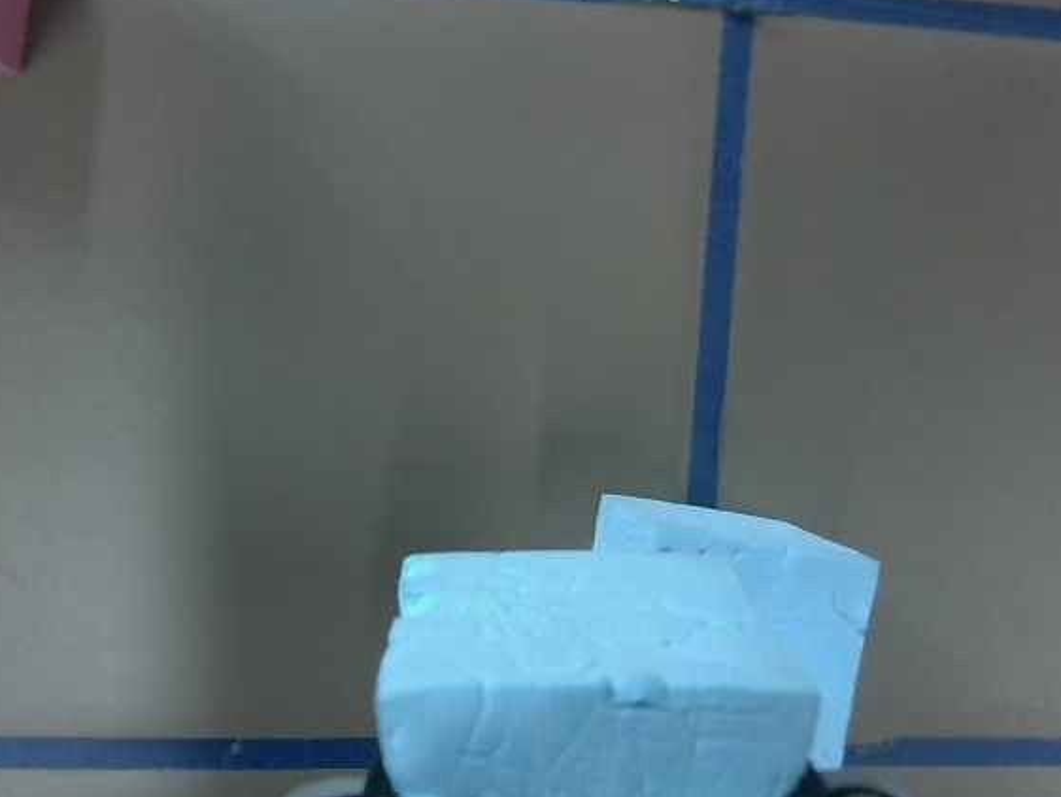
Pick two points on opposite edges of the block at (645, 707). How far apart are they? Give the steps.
Actual size ≈ 5.8 cm
Opposite edges: (376, 707), (816, 707)
Size in the image = 816 − 376 = 440 px
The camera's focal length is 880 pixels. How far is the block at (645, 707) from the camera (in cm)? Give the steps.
Distance = focal length × actual size ÷ size in the image = 880 × 5.8 ÷ 440 = 11.6 cm
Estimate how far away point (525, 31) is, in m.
0.267
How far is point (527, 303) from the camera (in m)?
0.271
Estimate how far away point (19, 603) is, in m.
0.262
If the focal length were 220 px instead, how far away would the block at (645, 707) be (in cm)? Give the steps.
Distance = focal length × actual size ÷ size in the image = 220 × 5.8 ÷ 440 = 2.9 cm
